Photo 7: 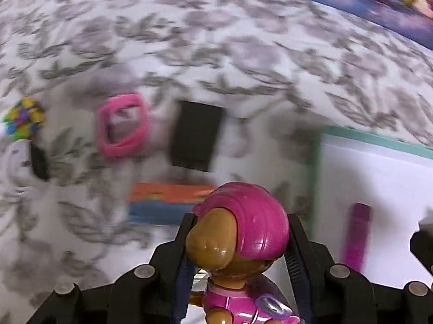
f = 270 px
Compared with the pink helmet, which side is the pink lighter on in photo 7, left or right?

right

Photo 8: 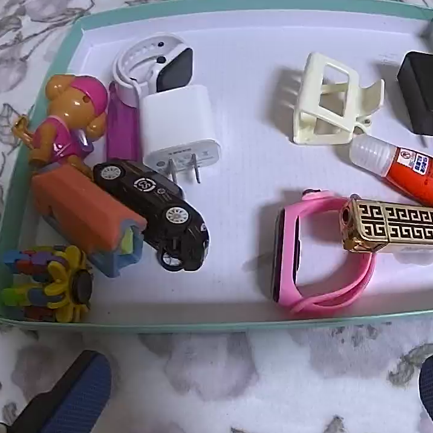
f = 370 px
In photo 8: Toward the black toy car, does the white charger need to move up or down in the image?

down

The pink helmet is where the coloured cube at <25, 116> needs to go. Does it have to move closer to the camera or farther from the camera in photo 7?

closer

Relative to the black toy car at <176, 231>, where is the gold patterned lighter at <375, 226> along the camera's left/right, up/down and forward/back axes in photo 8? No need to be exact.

9 centimeters to the right, 0 centimeters up, 0 centimeters forward

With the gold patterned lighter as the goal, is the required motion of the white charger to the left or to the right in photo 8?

right

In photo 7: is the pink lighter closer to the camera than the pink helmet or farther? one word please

farther

